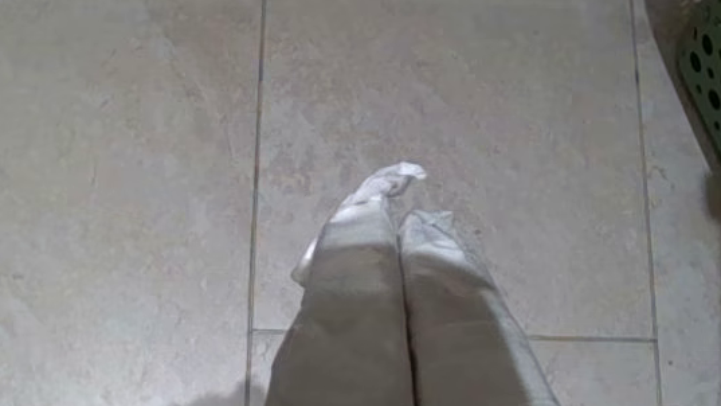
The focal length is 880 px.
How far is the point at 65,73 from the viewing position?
75.2cm

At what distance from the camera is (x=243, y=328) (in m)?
0.697

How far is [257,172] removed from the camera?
74.0 centimetres

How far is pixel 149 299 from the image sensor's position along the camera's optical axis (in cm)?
69.6

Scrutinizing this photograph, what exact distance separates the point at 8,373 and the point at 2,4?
32.3cm

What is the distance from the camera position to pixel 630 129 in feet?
2.544

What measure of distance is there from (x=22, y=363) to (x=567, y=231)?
1.489 feet

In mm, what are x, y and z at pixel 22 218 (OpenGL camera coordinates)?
(-277, -13, -707)

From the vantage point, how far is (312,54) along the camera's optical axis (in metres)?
0.779

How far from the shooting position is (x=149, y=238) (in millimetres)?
712

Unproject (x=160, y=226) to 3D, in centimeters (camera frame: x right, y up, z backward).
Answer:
(-16.4, -2.0, -71.7)

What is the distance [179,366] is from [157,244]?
10.2cm

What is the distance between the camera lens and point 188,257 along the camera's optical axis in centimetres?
71.1

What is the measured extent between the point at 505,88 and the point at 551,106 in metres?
0.042

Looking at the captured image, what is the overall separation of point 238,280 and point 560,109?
314 mm

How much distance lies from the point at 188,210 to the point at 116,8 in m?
0.198

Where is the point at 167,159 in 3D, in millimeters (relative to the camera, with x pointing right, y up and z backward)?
(-162, 36, -737)

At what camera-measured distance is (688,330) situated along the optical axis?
725 mm
